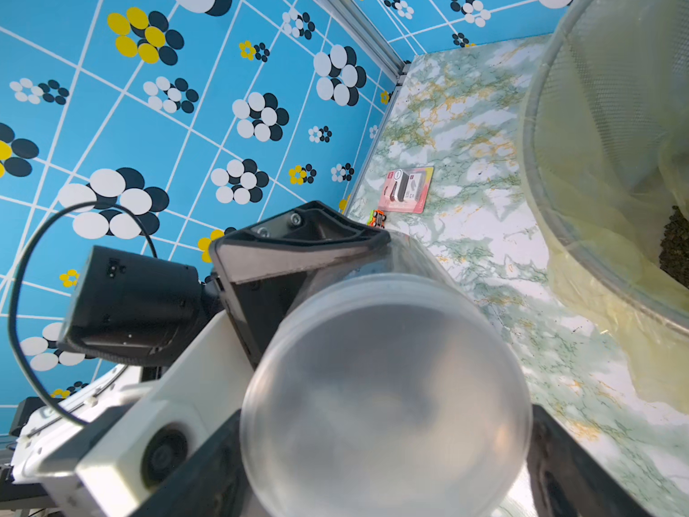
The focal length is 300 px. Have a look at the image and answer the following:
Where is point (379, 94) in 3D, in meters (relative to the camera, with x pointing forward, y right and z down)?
(0.825, 0.101, -0.426)

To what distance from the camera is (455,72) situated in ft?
2.019

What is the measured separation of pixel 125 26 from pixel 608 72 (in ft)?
2.299

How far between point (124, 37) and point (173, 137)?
15.6cm

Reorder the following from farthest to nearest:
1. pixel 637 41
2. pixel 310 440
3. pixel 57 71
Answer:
pixel 57 71, pixel 637 41, pixel 310 440

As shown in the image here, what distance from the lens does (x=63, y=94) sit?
1.766 feet

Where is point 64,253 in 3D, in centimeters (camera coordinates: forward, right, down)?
(61.0, -50.8, -0.9)

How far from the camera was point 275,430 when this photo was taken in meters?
0.085

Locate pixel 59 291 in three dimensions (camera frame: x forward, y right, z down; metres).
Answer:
(0.627, -0.529, 0.057)

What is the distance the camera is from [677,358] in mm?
128

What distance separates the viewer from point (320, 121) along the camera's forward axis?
77.4cm

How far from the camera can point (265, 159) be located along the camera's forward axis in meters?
0.736

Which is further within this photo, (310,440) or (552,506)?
(310,440)

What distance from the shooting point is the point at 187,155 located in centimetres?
65.3

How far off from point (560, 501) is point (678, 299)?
146 mm

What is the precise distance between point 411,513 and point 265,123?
745 millimetres

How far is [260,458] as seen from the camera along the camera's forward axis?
0.278 feet

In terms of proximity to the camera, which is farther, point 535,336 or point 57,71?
point 57,71

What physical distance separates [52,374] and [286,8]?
2.767 ft

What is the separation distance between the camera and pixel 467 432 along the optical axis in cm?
8.3

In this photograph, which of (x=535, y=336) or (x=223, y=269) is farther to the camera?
(x=535, y=336)

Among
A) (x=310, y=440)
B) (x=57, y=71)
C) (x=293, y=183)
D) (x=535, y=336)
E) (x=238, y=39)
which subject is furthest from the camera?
(x=293, y=183)

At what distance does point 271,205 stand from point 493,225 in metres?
0.531
